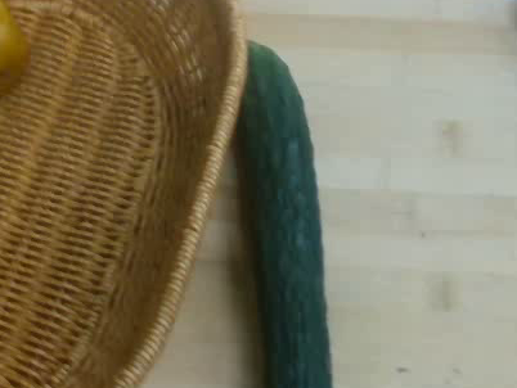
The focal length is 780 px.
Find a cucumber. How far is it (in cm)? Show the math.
Location: (277, 172)
Edges: (259, 306), (325, 301)
Size in the image = √((325 − 259)² + (306 − 301)²) = 66 px
Real size ≈ 3.4 cm
Depth = focal length × real size ÷ size in the image = 780 × 3.4 ÷ 66 = 40.2 cm
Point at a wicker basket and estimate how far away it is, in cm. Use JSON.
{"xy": [80, 176], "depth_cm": 43.8}
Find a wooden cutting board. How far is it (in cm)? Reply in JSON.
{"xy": [471, 140], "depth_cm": 45.3}
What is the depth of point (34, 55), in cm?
46.3
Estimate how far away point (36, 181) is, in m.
0.439
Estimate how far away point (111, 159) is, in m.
0.442
